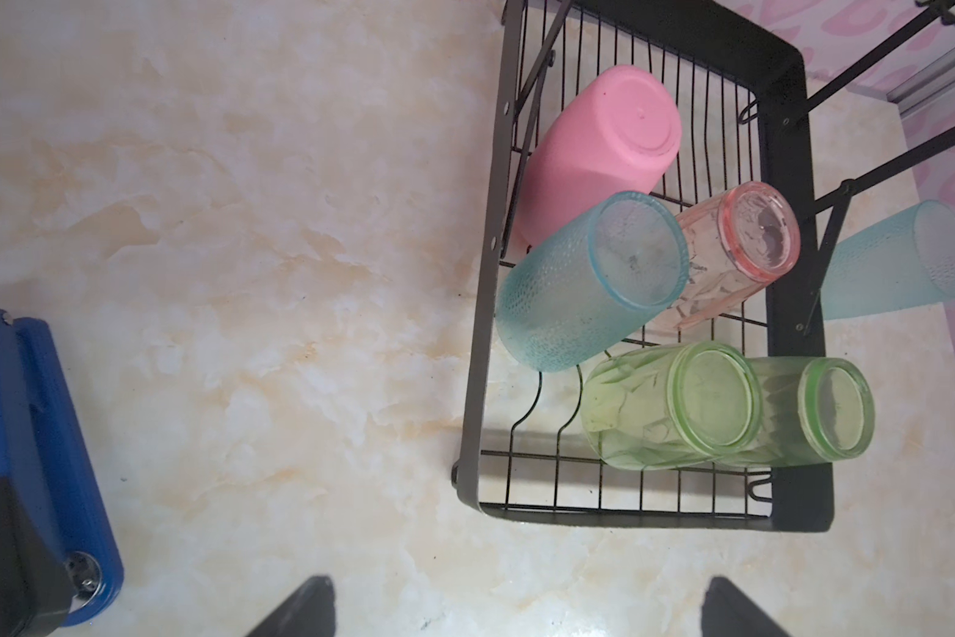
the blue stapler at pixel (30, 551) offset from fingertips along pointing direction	0.065 metres
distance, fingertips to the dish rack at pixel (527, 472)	0.213 metres
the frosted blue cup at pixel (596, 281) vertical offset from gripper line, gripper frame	up 0.035 metres
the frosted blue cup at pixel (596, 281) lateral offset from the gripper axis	right 0.041 metres
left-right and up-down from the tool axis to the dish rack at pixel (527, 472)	right 0.013 metres and down 0.115 metres
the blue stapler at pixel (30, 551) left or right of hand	left
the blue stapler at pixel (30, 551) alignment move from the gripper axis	left 0.206 metres and down 0.057 metres
